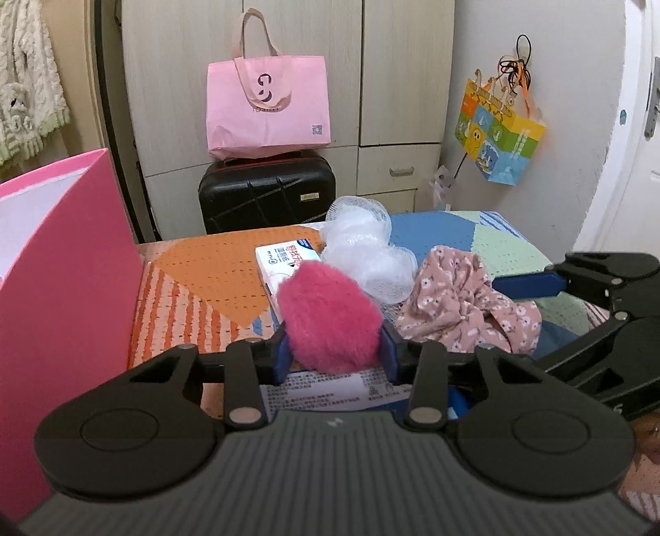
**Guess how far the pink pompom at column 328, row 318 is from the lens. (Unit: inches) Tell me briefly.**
The camera sees the pink pompom at column 328, row 318 at a depth of 5.3in.

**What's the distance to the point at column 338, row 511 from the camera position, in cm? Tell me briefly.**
Looking through the camera, the point at column 338, row 511 is about 3.5cm away.

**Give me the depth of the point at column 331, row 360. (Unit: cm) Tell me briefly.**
Along the camera's viewing axis, the point at column 331, row 360 is 13.2cm out.

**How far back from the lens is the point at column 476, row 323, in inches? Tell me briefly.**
Along the camera's viewing axis, the point at column 476, row 323 is 5.9in out.

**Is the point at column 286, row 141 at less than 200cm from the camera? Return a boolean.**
true

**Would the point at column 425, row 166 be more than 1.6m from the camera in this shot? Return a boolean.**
false

